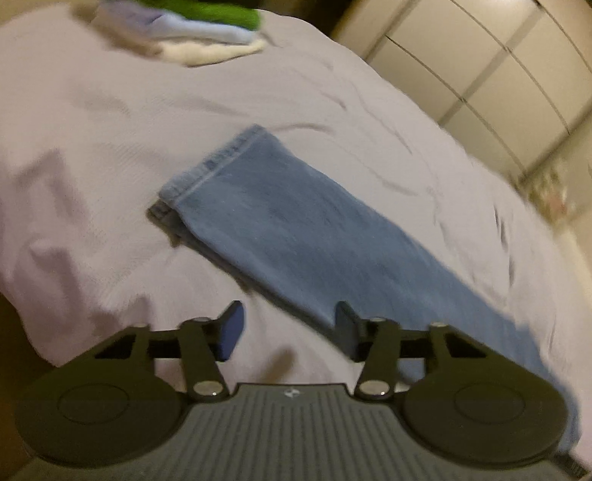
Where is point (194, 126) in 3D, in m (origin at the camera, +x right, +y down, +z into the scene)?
(-0.109, -0.123, 0.274)

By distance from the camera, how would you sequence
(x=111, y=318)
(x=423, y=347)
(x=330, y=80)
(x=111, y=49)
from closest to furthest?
1. (x=423, y=347)
2. (x=111, y=318)
3. (x=111, y=49)
4. (x=330, y=80)

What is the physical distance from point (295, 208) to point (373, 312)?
0.391 feet

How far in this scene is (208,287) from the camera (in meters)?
0.193

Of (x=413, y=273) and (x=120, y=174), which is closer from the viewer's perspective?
(x=120, y=174)

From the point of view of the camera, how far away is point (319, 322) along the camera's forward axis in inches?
8.43

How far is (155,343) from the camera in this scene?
3.33 inches

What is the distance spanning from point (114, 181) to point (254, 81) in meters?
0.317

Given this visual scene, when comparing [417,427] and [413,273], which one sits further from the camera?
[413,273]

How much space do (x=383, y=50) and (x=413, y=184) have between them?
64.75 inches

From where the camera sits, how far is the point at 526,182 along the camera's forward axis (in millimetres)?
1635

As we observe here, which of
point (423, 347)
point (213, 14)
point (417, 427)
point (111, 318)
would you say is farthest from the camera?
point (213, 14)

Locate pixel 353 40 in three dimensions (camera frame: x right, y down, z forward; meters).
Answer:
(0.402, -1.400, 1.607)

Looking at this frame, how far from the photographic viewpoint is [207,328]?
0.324 feet

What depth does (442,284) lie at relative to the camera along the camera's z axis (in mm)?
323

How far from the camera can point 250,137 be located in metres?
0.286

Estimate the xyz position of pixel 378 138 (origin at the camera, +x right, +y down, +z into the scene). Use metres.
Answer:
(0.175, -0.218, 0.565)

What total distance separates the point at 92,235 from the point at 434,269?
14.22 inches

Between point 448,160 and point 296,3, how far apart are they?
2.521 metres

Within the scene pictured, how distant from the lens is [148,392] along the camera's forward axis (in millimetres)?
55

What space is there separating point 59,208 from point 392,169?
20.59 inches

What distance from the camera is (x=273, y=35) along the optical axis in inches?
23.33

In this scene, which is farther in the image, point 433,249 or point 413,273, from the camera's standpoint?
point 433,249
